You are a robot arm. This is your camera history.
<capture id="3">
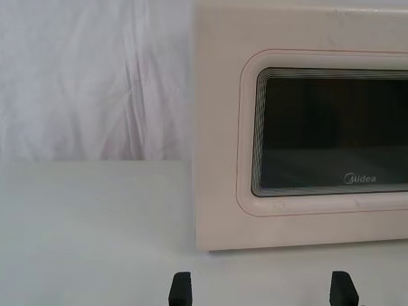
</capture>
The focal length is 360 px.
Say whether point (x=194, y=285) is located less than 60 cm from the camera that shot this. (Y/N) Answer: Y
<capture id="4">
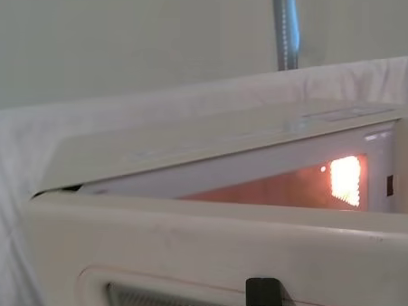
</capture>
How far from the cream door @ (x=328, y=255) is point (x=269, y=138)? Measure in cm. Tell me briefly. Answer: Straight line: 18.6 cm.
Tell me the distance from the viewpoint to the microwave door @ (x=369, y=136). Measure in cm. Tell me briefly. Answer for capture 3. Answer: About 33.9 cm from the camera.
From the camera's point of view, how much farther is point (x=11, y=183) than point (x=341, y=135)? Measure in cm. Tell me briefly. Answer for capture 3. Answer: It's 22.8 cm farther away.
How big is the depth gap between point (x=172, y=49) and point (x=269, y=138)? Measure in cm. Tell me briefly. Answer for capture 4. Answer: By about 54.1 cm.
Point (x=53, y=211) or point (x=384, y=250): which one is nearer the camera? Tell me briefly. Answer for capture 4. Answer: Point (x=384, y=250).
